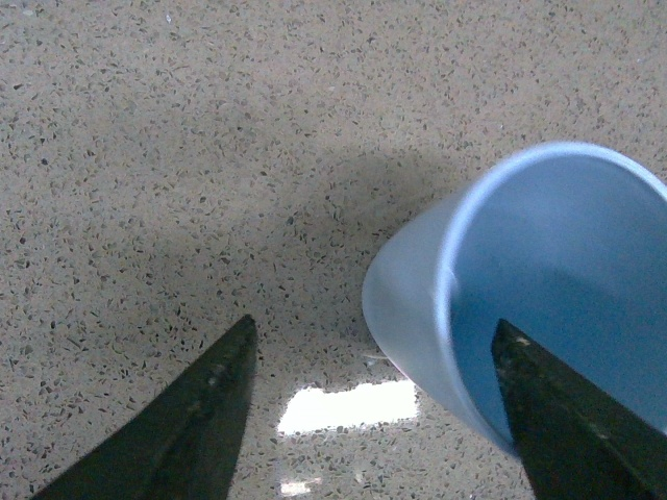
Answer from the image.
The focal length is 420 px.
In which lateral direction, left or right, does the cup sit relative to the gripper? Right, judging by the image.
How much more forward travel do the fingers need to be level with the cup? 46 mm ahead.
